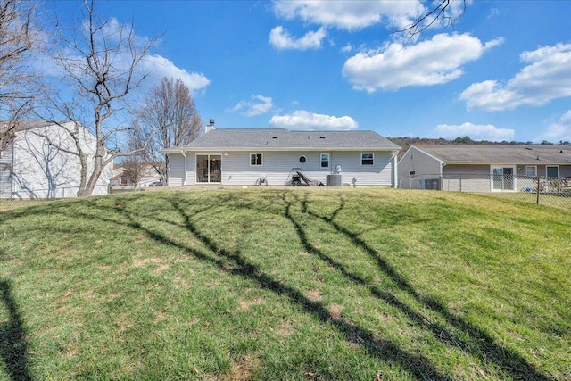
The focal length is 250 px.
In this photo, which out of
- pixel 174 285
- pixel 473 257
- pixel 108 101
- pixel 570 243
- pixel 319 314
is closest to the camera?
pixel 319 314

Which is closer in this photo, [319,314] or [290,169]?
[319,314]

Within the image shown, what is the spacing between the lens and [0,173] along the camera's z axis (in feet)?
54.0

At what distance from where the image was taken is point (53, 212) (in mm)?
6160

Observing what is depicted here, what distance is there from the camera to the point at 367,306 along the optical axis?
267 centimetres

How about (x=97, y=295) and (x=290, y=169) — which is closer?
(x=97, y=295)

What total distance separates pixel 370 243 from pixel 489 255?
1.77 meters

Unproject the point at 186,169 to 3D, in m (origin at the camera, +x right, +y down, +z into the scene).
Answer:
(-6.29, -1.35, 15.77)

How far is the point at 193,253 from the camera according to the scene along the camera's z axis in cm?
392

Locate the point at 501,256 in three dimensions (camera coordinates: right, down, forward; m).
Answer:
(3.37, 1.03, 3.88)

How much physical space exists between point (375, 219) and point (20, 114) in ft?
48.6

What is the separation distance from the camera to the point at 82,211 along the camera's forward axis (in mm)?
6086

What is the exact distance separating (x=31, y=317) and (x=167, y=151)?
45.6 ft

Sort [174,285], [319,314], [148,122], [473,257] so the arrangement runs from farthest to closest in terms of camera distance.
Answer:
[148,122], [473,257], [174,285], [319,314]

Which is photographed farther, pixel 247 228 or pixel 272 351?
pixel 247 228

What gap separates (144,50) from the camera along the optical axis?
517 inches

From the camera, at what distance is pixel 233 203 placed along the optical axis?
6809 millimetres

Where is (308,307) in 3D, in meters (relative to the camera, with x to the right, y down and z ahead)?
(0.24, 1.24, 2.64)

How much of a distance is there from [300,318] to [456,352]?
1343 millimetres

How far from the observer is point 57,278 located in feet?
10.8

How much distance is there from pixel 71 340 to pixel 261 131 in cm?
1784

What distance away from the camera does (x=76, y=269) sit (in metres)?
3.51

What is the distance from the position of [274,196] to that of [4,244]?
581cm
